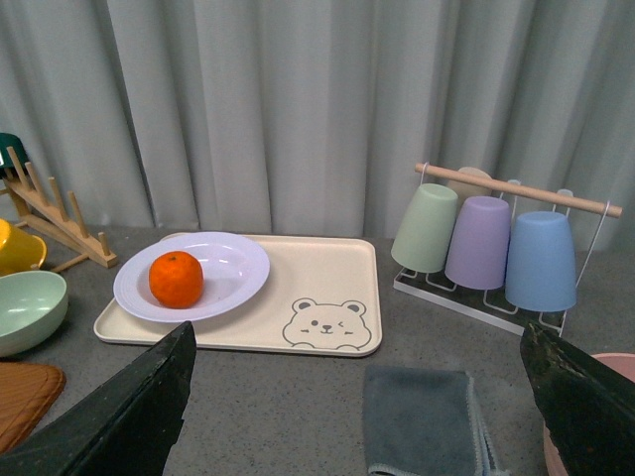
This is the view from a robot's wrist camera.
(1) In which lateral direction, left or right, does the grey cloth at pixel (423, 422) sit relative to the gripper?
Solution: right
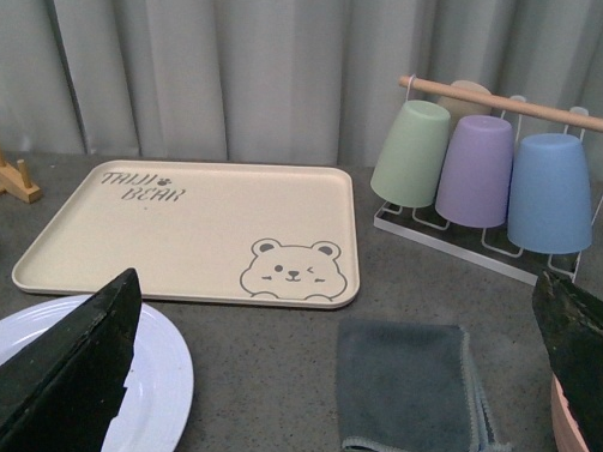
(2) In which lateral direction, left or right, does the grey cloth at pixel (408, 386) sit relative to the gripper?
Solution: right
